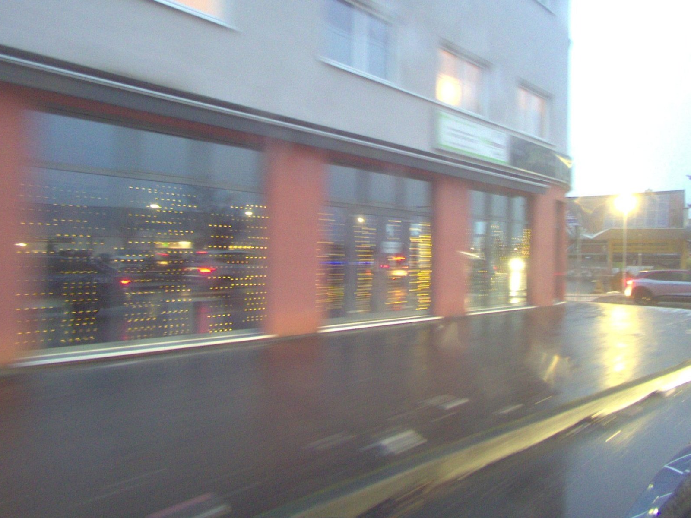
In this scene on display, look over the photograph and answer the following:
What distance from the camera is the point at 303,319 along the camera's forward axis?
22.3 feet

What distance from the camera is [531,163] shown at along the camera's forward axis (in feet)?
36.3

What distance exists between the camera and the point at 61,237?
4.87 meters

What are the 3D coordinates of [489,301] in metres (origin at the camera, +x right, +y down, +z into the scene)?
(3.44, 0.97, 10.35)

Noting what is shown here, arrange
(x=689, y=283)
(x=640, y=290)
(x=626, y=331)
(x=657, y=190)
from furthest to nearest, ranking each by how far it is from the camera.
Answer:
(x=657, y=190), (x=640, y=290), (x=689, y=283), (x=626, y=331)

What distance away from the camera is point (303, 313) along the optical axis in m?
6.83

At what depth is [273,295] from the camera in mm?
6526

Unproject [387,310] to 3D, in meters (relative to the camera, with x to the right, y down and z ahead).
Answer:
(0.81, 0.94, 8.24)

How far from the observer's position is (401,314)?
333 inches

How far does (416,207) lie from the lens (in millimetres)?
8704

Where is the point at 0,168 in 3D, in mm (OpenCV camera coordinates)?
(-3635, -913, 4412)

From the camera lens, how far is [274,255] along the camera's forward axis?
6489 millimetres

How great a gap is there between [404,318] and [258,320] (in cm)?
309

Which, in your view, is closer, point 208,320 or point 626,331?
point 208,320

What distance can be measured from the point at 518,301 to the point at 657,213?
49362 mm

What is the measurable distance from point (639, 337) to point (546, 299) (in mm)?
4345

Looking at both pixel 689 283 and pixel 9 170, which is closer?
pixel 9 170

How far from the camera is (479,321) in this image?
867 cm

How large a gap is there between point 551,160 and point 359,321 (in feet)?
24.4

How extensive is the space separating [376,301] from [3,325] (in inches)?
217

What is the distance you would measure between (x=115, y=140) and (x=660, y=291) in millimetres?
20715

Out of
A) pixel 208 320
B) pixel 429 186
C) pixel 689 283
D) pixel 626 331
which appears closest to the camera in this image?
pixel 208 320

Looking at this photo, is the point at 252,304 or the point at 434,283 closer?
the point at 252,304
